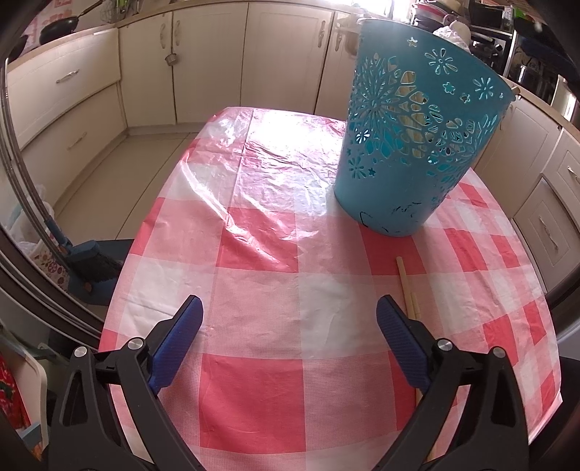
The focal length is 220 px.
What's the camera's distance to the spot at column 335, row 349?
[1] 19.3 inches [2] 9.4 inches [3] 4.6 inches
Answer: 3
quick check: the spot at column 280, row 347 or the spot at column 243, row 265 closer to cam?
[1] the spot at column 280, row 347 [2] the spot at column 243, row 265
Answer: 1
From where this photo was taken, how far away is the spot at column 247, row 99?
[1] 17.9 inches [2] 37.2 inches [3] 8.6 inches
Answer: 2
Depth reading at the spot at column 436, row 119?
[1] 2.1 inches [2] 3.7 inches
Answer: 2
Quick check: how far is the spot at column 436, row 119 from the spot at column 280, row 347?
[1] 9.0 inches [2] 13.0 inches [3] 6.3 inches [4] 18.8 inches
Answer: 3
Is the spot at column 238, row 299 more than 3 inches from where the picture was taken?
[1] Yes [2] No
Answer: 1
